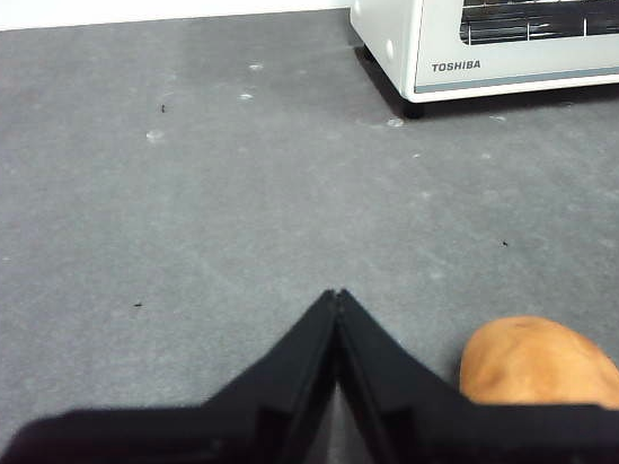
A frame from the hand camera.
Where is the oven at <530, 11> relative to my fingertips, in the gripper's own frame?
15.0cm right, then 7.1cm up, then 32.0cm forward

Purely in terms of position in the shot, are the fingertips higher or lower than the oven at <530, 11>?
lower

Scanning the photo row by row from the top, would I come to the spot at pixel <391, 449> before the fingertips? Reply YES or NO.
NO

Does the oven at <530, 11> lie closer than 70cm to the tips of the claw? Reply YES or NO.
YES

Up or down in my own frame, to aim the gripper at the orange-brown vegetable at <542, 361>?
down

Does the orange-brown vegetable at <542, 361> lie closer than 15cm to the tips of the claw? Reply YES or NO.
YES

